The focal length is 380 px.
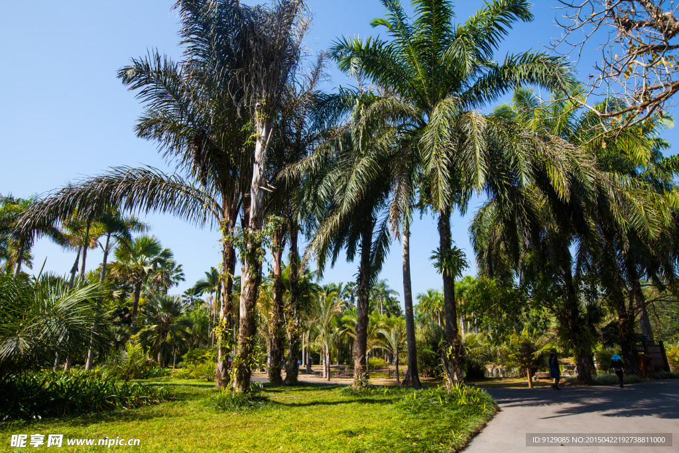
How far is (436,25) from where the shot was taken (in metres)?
10.7

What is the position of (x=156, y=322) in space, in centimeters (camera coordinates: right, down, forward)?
(-1397, 730, 2916)

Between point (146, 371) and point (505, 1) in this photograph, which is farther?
point (146, 371)

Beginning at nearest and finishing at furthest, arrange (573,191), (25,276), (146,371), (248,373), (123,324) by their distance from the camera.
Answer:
1. (25,276)
2. (248,373)
3. (573,191)
4. (146,371)
5. (123,324)

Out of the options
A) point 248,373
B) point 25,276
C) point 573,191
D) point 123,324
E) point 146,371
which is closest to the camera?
point 25,276

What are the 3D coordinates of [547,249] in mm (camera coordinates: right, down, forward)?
(8828, 986, 16188)

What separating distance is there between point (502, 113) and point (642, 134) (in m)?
5.51

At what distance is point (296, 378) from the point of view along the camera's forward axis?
660 inches

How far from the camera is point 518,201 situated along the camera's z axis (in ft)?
33.5

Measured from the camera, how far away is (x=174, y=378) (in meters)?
19.1

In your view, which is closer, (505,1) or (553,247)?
(505,1)

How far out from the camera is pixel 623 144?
15141 mm

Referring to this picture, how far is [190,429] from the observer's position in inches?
265

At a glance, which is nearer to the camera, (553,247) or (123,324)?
(553,247)

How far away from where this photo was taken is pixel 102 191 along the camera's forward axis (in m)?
10.6

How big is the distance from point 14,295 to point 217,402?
15.3 feet

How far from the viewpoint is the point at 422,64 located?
11.3m

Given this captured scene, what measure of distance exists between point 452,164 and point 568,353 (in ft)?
71.7

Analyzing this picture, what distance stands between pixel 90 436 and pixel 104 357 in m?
4.89

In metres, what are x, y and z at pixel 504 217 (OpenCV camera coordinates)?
(4.82, -0.27, 11.11)

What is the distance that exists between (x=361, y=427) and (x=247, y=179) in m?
8.49

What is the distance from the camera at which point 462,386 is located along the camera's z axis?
9.88m

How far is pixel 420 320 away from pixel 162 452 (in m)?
31.6
